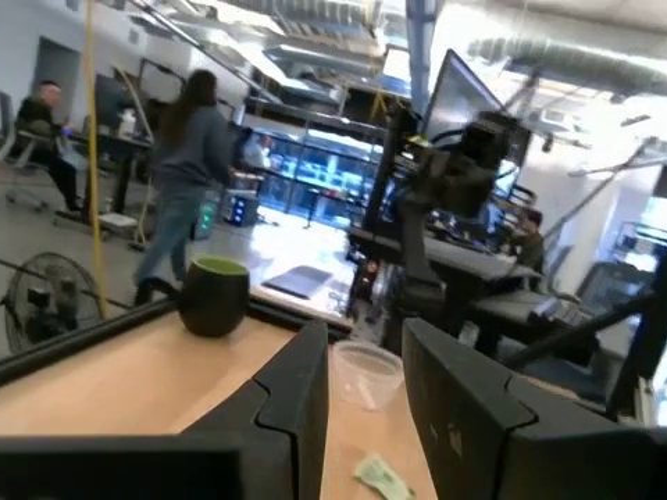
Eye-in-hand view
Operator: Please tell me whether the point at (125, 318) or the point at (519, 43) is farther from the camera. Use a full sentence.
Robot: Ranking the point at (125, 318) and the point at (519, 43) by depth, the farther comes out as the point at (519, 43).
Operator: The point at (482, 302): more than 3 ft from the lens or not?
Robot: Yes.
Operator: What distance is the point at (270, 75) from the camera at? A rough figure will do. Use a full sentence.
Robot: Measured from the camera, the point at (270, 75) is 18 ft away.
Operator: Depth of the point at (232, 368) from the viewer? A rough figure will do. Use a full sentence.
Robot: From the viewpoint of this photo, the point at (232, 368) is 2 ft away.
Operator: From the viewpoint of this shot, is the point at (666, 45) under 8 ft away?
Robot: No.
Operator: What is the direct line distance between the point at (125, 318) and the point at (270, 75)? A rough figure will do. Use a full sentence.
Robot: Measured in 3D, the distance from the point at (125, 318) to the point at (270, 75) is 17 ft.
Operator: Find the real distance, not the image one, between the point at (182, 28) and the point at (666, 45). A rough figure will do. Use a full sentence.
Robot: The Euclidean distance from the point at (182, 28) to the point at (666, 45) measures 15 ft.
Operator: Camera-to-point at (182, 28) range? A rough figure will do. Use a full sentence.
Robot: By my estimate, the point at (182, 28) is 17 ft from the camera.
